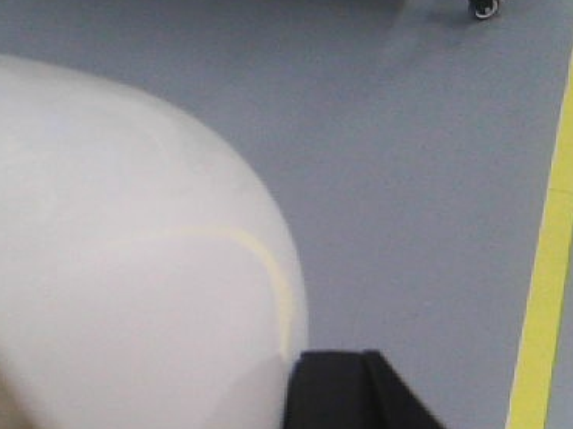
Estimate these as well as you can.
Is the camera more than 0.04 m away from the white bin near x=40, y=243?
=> yes
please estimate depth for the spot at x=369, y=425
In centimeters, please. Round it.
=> about 10 cm
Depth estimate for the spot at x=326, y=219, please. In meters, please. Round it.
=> about 1.43 m
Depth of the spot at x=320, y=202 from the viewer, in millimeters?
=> about 1458 mm
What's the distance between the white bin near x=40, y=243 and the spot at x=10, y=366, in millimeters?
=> about 15 mm
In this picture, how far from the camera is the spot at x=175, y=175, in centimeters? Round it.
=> about 12 cm
